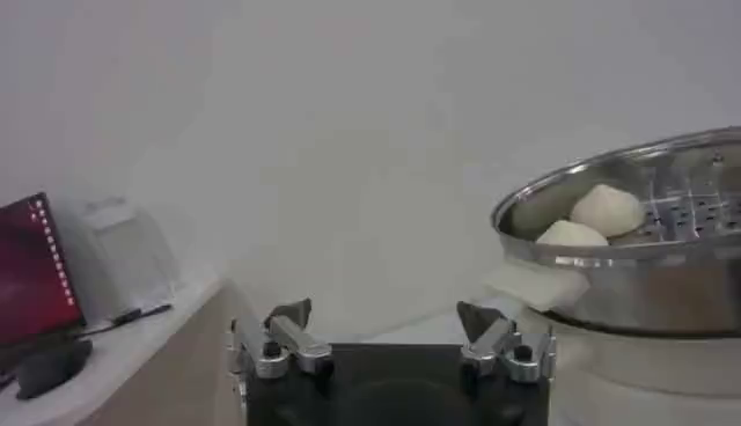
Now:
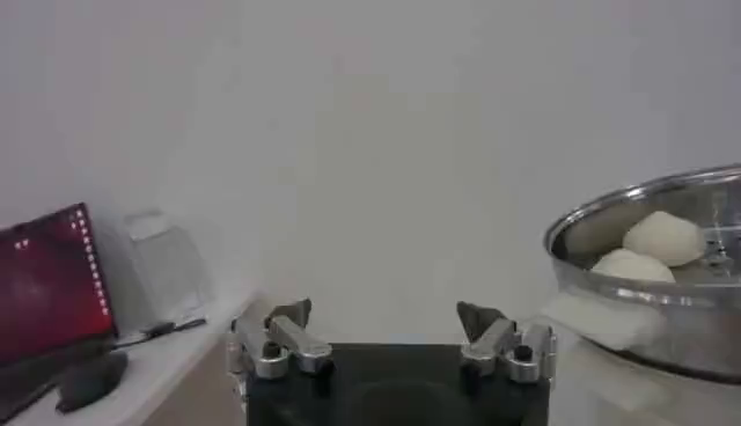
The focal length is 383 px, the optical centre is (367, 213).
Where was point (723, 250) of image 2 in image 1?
[657, 220]
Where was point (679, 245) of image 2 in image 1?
[619, 217]
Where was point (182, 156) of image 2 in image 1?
[144, 144]
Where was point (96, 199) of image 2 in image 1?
[60, 190]
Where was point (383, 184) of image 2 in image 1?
[347, 167]
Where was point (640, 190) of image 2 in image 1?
[585, 166]
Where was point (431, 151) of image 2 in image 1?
[393, 133]
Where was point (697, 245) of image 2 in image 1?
[636, 216]
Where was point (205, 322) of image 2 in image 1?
[171, 307]
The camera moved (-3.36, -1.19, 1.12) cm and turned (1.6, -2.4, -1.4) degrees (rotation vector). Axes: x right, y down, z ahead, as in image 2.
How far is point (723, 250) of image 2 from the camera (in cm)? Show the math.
In image 1: (657, 220)
Lens distortion: small
With the camera's turn undone = (657, 220) rotated by (-1.6, 2.4, 1.4) degrees = (683, 239)
Parallax in x = 683 - 723 = -40 px
Pixels from centre = 683 - 367 = 316 px
Depth = (focal length × move right - pixels from centre × move ahead) / parallax = (383 × (-3.36) - 316 × 1.12) / (-40) = (-1286.88 - 353.92) / (-40) = -1640.8 / (-40) = 41.0 cm
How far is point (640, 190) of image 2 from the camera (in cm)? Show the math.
In image 1: (585, 166)
Lens distortion: small
With the camera's turn undone = (585, 166) rotated by (-1.6, 2.4, 1.4) degrees = (607, 181)
Parallax in x = 607 - 640 = -33 px
Pixels from centre = 607 - 367 = 240 px
Depth = (focal length × move right - pixels from centre × move ahead) / parallax = (383 × (-3.36) - 240 × 1.12) / (-33) = (-1286.88 - 268.8) / (-33) = -1555.68 / (-33) = 47.1 cm
